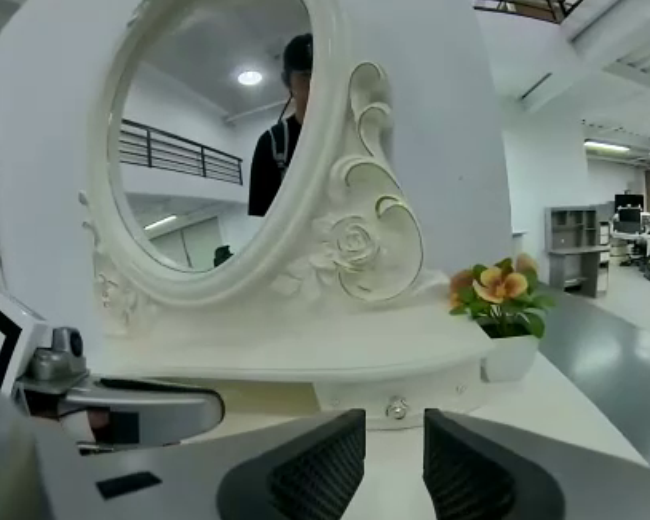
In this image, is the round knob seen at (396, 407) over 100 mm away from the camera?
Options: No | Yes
Yes
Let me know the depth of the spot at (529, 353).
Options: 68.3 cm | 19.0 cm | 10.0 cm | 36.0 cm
19.0 cm
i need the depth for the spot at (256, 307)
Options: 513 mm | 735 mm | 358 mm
358 mm
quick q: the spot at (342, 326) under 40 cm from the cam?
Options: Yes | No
Yes
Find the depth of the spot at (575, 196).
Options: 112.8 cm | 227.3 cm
227.3 cm
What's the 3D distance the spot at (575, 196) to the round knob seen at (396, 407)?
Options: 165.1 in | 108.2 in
165.1 in
